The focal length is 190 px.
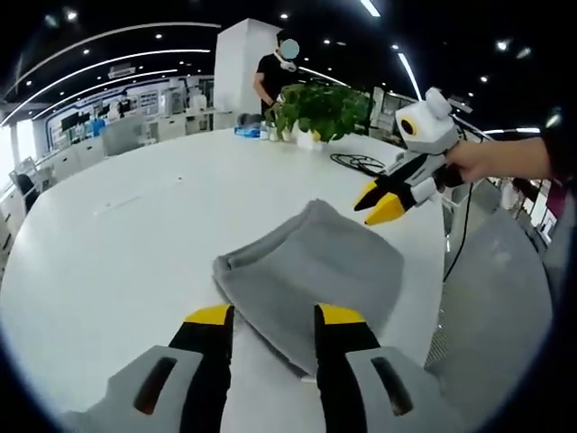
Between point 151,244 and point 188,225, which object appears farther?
point 188,225

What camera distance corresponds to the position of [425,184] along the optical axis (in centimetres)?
17.0

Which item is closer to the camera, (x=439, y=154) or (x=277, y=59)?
(x=439, y=154)

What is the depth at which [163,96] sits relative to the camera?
243.4 cm

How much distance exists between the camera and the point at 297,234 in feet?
0.81

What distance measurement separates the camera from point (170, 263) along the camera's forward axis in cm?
22.0

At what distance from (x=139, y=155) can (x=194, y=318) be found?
0.83 meters

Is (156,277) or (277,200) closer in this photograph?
(156,277)

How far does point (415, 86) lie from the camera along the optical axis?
3.47 meters

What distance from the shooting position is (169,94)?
233.0 centimetres

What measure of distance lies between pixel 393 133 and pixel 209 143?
6.47 metres

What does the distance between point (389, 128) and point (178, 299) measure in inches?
272.81

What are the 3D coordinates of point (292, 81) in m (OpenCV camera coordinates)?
(0.100, -1.267, 1.418)

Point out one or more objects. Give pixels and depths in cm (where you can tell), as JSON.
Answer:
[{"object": "grey towel", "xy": [311, 271], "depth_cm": 20.7}, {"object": "person", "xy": [275, 68], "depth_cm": 129.7}, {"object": "coiled black cable", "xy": [356, 162]}, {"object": "white table", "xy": [135, 225], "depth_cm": 26.9}, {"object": "potted green plant", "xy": [320, 108], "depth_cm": 59.1}]

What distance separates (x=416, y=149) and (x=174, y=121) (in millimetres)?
2729

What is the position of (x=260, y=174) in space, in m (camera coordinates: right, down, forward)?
(-0.055, -0.115, 0.477)

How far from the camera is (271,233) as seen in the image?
260 millimetres

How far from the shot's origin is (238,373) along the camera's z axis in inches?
4.99
